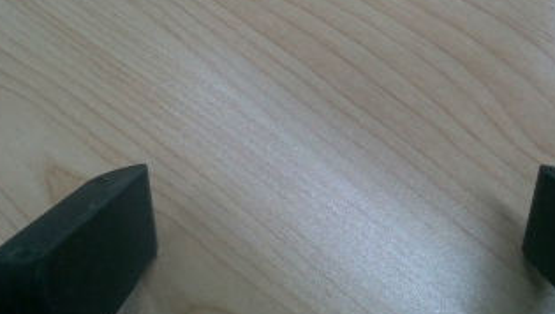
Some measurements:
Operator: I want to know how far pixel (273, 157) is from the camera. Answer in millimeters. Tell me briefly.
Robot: The distance from the camera to pixel (273, 157) is 109 mm.
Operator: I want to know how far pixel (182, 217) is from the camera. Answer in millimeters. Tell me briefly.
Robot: The distance from the camera to pixel (182, 217) is 103 mm.
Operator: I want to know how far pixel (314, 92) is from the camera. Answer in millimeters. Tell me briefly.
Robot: The distance from the camera to pixel (314, 92) is 118 mm.
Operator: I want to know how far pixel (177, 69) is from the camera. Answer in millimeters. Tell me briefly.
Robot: The distance from the camera to pixel (177, 69) is 125 mm.
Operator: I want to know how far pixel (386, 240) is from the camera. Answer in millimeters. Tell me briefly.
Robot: The distance from the camera to pixel (386, 240) is 96 mm.
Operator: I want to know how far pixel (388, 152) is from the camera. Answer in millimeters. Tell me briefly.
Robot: The distance from the camera to pixel (388, 152) is 107 mm.
